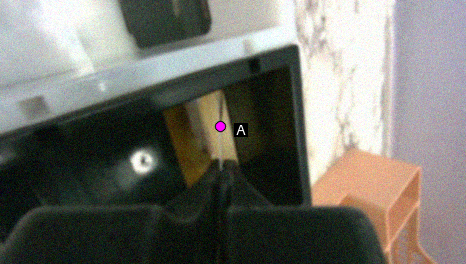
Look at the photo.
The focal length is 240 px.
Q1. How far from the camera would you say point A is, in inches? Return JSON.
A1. {"result_in": 8}

